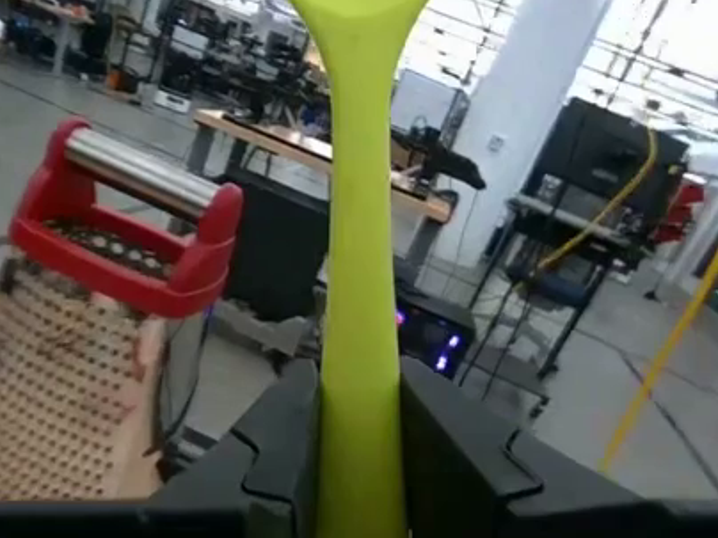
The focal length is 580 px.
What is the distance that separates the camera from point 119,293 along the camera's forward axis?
0.286 m

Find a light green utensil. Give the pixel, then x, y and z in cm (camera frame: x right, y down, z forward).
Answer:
(358, 228), at (0.0, -0.7, 9.8)

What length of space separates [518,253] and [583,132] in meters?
0.563

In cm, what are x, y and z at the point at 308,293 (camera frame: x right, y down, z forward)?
(-20.7, 10.0, 230.0)

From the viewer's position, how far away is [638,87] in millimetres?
3818

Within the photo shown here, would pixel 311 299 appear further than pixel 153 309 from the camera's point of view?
Yes

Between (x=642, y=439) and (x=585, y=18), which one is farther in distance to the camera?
(x=585, y=18)

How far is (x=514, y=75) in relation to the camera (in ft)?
11.414

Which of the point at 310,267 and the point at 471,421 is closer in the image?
the point at 471,421

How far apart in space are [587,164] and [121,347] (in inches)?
98.21

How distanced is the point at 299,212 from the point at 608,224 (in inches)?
51.36

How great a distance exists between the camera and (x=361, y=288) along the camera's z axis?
0.094m

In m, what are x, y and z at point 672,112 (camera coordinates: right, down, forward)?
(1.964, -0.985, 3.872)

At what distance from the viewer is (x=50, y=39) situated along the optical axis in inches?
174.64

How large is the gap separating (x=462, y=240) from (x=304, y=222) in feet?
5.732

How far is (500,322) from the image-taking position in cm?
302.0

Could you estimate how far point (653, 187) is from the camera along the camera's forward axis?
2481 millimetres

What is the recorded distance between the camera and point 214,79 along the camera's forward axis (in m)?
4.394
